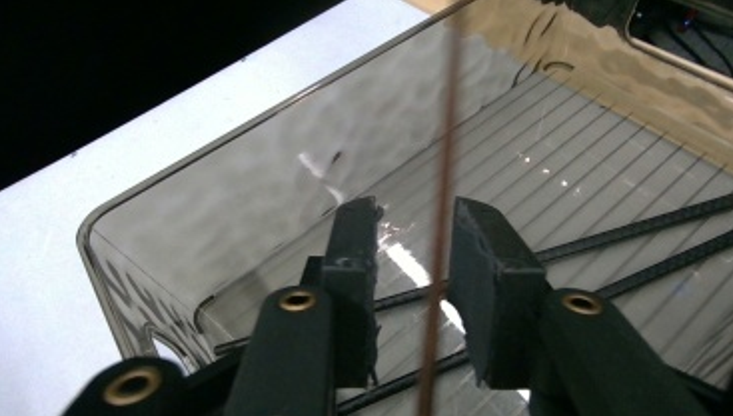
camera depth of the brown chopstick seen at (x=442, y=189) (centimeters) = 22
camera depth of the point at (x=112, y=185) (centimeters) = 25
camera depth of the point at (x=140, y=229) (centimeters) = 15
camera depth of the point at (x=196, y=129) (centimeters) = 27
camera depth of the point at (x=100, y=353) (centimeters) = 20
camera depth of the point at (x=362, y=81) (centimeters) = 18
